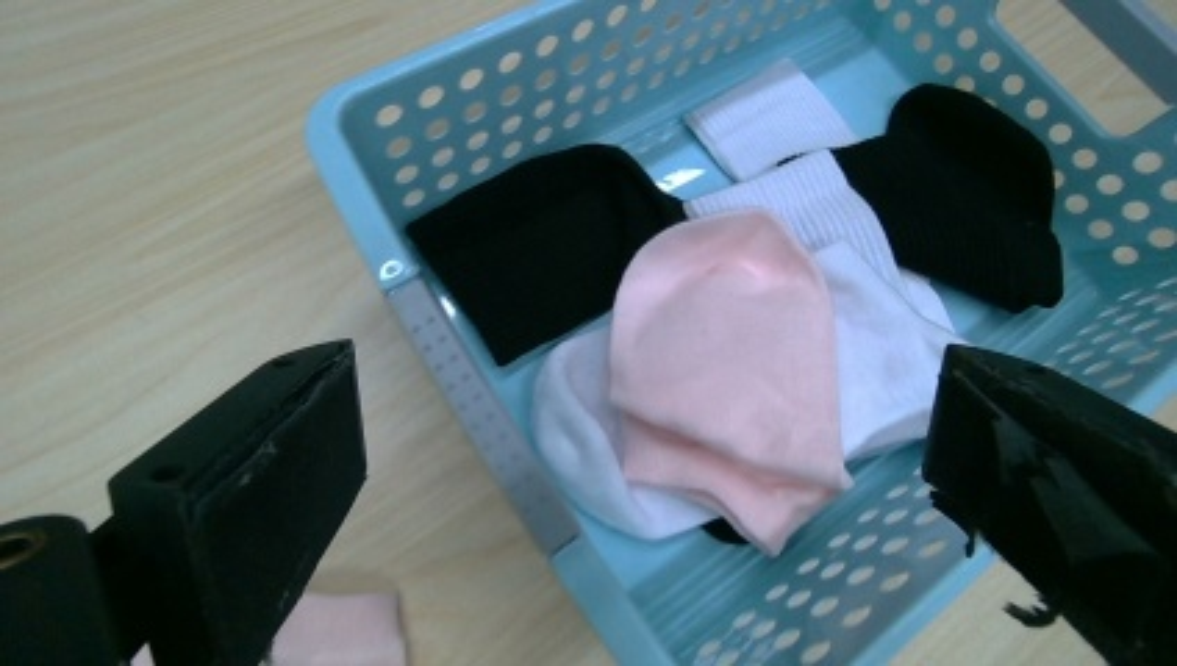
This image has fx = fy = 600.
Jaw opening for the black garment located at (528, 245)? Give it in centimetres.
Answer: 9.3 centimetres
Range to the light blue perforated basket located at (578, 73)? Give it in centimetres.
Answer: 23.1 centimetres
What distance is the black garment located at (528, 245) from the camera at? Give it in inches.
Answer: 9.7 inches
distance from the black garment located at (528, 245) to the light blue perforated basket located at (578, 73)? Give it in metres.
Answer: 0.069 metres
